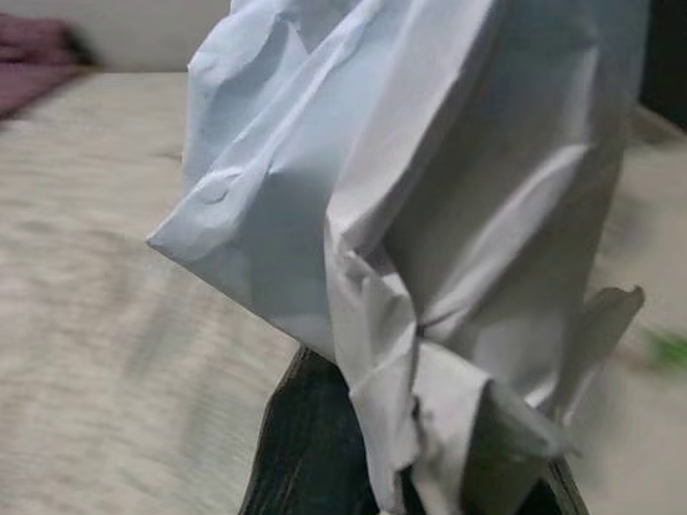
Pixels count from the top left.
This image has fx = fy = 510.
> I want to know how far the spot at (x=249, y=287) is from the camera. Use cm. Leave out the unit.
7
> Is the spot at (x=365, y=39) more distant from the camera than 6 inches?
nope
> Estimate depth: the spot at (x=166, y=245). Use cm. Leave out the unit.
7
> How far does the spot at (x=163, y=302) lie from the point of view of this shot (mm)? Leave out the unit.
502
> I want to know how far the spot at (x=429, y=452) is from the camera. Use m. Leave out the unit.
0.06
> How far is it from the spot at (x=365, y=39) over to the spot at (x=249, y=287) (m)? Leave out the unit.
0.04
